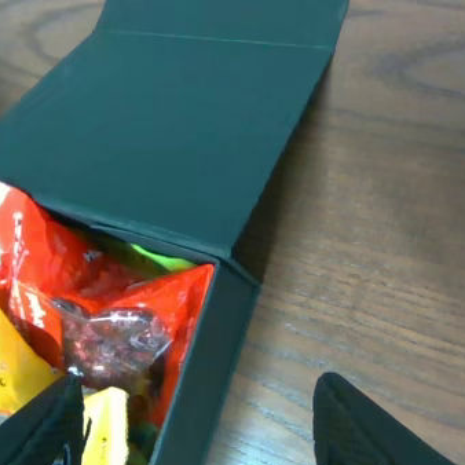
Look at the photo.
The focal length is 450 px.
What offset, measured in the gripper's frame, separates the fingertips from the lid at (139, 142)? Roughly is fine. The move is 3 cm to the left, 2 cm up and 20 cm forward.
